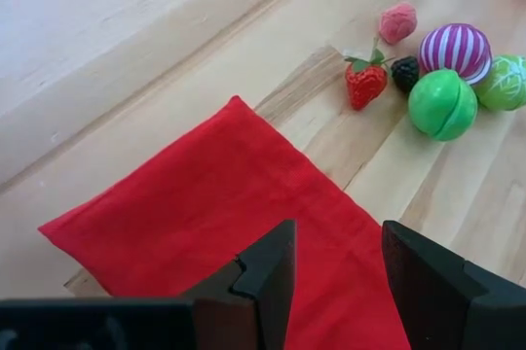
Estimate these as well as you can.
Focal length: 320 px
**In the camera's view, would moving the gripper a little to the left bring it sideways nearer to the dark berry?**
no

**Is the pixel column number of the dark berry lower than that of the image's centre column?**
no

**If you stood in front of the camera looking at it, would the strawberry at (365, 83) be on your left?**
yes

